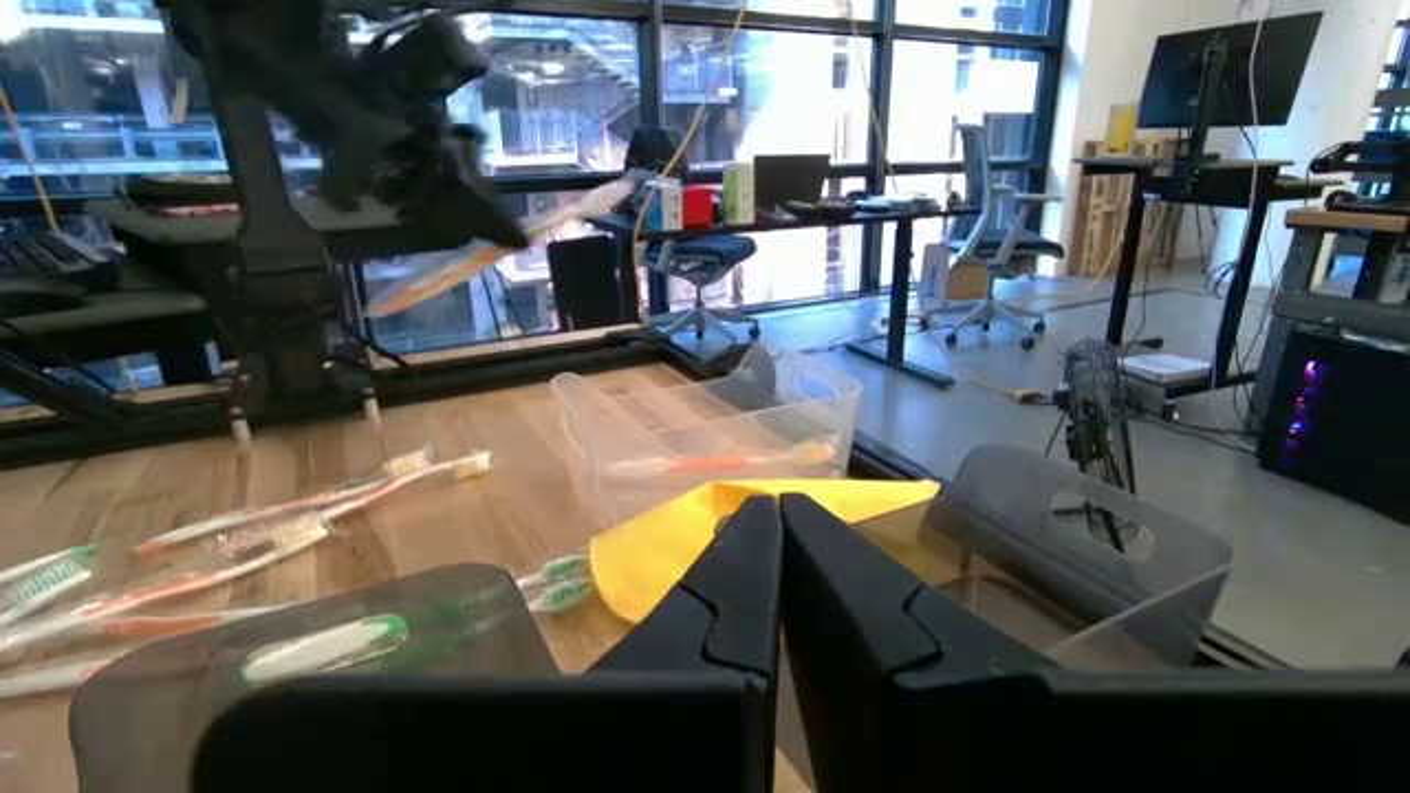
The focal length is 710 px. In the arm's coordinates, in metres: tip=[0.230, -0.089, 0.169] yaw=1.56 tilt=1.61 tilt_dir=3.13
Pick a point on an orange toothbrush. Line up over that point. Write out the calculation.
Orange toothbrush: at (710, 461)
Going straight down, the gripper lands: below the picture
Error right in the picture ≈ -0.020 m
Error up in the picture ≈ 0.387 m
Picture right, in the arm's axes = (cos(yaw), sin(yaw)) = (cos(1.56), sin(1.56)) = (0.011, 1.000)
Picture up, in the arm's axes = (-sin(yaw), cos(yaw)) = (-1.000, 0.011)
Move = error right * picture right + error up * picture up = -0.020 * (0.011, 1.000) + 0.387 * (-1.000, 0.011) = (-0.387, -0.016) m
Target = tip + move = (0.230, -0.089) + (-0.387, -0.016) = (-0.157, -0.105) m
Length of the move = sqrt((-0.387)^2 + (-0.016)^2) = 0.387 m
Lined up to begin with (within 0.02 m)? 0.387 >= 0.02, so no
